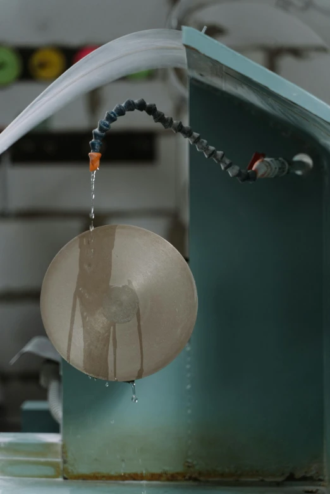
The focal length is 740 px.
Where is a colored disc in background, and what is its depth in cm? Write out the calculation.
Location: (47, 64)
Edges: (30, 69), (64, 58)
Size in the image = sqrt((64 - 30)^2 + (69 - 58)^2) = 36 px
Real size: about 7.3 cm
Depth = focal length * real size / size in the image = 740 * 7.3 / 36 = 150.1 cm
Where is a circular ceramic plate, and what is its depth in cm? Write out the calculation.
Location: (118, 302)
Edges: (50, 265), (188, 339)
Size in the image = sqrt((188 - 50)^2 + (339 - 265)^2) = 157 px
Real size: about 19.3 cm
Depth = focal length * real size / size in the image = 740 * 19.3 / 157 = 91.0 cm
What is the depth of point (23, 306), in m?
1.504
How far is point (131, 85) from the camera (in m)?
1.463
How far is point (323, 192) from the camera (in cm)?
103.0
